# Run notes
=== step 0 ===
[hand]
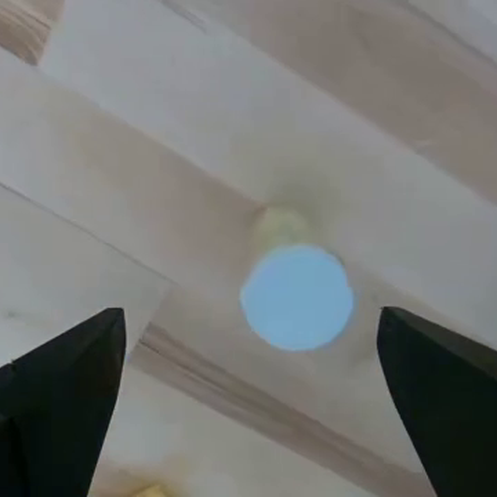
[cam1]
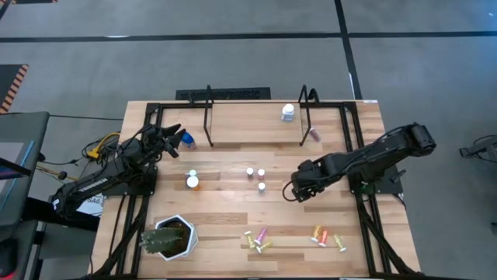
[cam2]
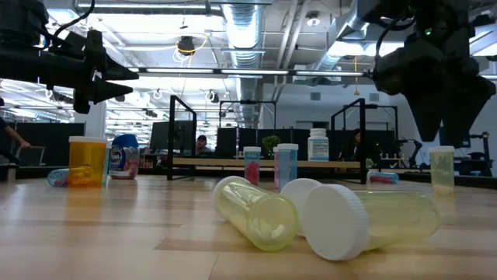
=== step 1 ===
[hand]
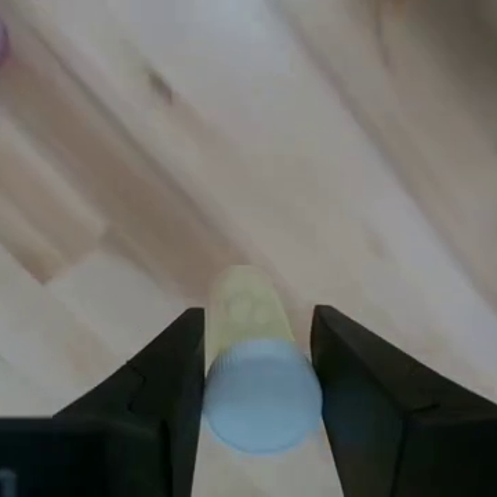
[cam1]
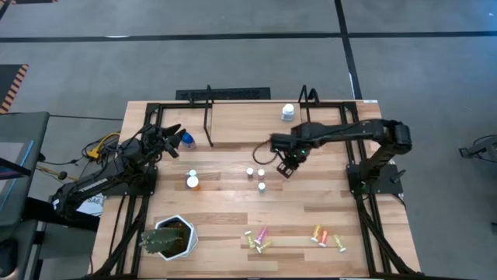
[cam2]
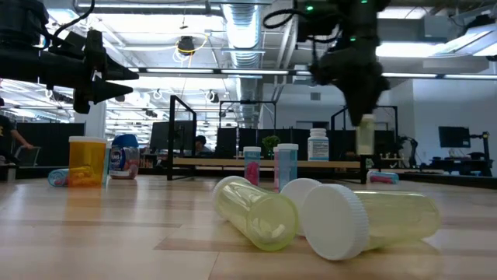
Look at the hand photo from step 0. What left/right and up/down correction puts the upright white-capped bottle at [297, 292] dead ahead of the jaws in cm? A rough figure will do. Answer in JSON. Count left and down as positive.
{"left_cm": -1, "down_cm": -1}
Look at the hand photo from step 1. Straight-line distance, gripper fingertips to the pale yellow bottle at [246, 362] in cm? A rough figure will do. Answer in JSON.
{"estimate_cm": 2}
